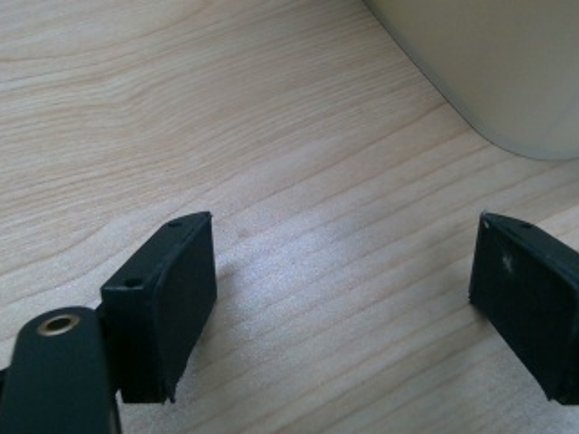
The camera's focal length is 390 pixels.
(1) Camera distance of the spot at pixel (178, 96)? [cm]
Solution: 17.8 cm
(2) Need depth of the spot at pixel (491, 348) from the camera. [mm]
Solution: 124 mm
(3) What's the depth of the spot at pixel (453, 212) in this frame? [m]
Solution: 0.148 m
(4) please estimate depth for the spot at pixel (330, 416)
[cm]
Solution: 11.6 cm
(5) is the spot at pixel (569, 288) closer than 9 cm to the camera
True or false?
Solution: True
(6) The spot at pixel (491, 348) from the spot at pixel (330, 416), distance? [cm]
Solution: 5.6 cm
